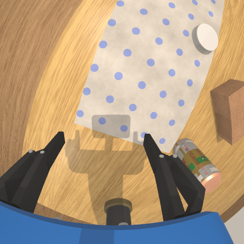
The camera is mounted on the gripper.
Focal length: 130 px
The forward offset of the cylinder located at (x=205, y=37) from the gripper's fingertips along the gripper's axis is 7.7 cm.
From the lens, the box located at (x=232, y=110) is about 19.3 cm away.
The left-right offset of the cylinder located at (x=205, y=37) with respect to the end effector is 19.4 cm to the right.
